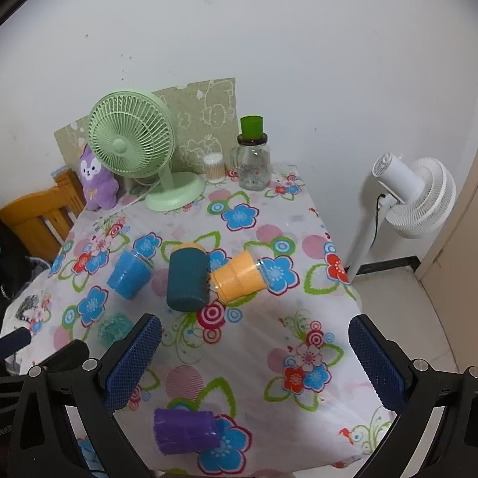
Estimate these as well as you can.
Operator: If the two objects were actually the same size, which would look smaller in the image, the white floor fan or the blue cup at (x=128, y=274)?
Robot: the white floor fan
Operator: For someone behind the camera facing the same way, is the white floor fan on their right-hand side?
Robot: yes
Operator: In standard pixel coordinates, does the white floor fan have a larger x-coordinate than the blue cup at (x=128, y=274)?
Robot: yes
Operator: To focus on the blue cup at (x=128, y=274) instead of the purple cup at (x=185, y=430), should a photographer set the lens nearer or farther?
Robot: farther
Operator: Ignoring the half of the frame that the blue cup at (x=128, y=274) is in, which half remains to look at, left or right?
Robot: right
